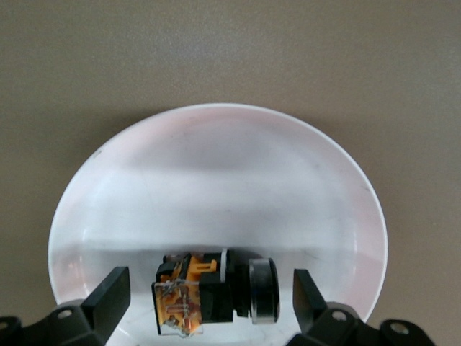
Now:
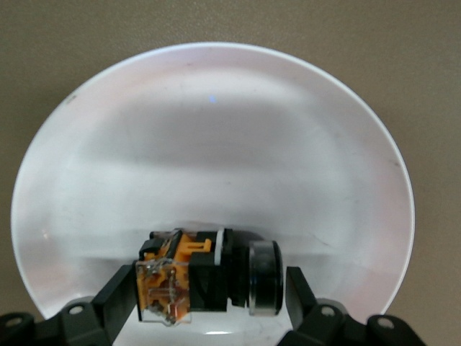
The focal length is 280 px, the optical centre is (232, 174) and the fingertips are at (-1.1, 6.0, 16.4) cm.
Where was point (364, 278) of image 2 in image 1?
[352, 284]
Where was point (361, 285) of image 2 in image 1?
[349, 291]
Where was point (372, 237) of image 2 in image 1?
[354, 249]
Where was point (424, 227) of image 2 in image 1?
[399, 238]
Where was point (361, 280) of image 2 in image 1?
[349, 286]
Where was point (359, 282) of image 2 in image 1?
[347, 288]
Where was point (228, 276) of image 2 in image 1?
[233, 291]
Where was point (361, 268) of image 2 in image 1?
[348, 276]
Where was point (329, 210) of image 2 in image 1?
[316, 228]
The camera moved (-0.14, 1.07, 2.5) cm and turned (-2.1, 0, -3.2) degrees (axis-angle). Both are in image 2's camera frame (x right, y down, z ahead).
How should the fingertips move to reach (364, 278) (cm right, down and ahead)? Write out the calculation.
In image 1: (352, 284)
Lens distortion: small
Corrected for the turn = (352, 284) rotated by (2.1, 0, 3.2) degrees = (344, 279)
Shift in x = 344 - 364 = -20 px
Pixels from centre = 344 - 232 = 112 px
Depth = (focal length × move right - pixels from centre × move ahead) / shift = (280 × (-0.14) - 112 × 2.5) / (-20) = (-39.2 - 280) / (-20) = -319.2 / (-20) = 16.0 cm
Right of the camera = (x - centre x) × depth / focal length = (364 - 232) × 16.0 / 280 = 7.5 cm
Down from the camera = (y - centre y) × depth / focal length = (278 - 174) × 16.0 / 280 = 5.9 cm
Offset = (right, down, depth) - fingertips = (7.5, 5.9, 16.0) - (-1.1, 6.0, 16.4) = (8.6, -0.1, -0.4) cm
Would the fingertips close on that exact spot? no
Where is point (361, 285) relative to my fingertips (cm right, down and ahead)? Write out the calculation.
In image 1: (349, 291)
Lens distortion: small
Corrected for the turn = (349, 291) rotated by (2.1, 0, 3.2) degrees = (341, 285)
Shift in x = 341 - 361 = -20 px
Pixels from centre = 341 - 232 = 109 px
Depth = (focal length × move right - pixels from centre × move ahead) / shift = (280 × (-0.14) - 109 × 2.5) / (-20) = (-39.2 - 272.5) / (-20) = -311.7 / (-20) = 15.6 cm
Right of the camera ≈ 7.3 cm
Down from the camera ≈ 6.3 cm
Offset = (right, down, depth) - fingertips = (7.3, 6.3, 15.6) - (-1.1, 6.0, 16.4) = (8.4, 0.3, -0.8) cm
Would the fingertips close on that exact spot? no
